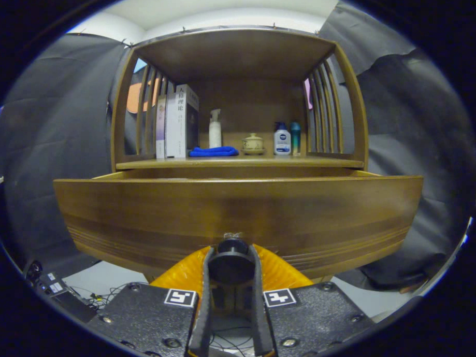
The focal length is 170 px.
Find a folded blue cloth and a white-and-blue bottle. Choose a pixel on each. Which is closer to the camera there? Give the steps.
Folded blue cloth: at (213, 152), depth ≈ 47.4 cm
White-and-blue bottle: at (282, 139), depth ≈ 55.7 cm
Compare the depths: 47.4 < 55.7
Closer to the camera: folded blue cloth
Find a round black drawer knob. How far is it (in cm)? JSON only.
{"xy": [231, 257], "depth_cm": 9.8}
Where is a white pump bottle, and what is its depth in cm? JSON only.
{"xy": [215, 129], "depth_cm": 55.8}
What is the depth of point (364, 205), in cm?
12.5
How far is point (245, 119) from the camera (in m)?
0.587
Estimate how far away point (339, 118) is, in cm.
34.0
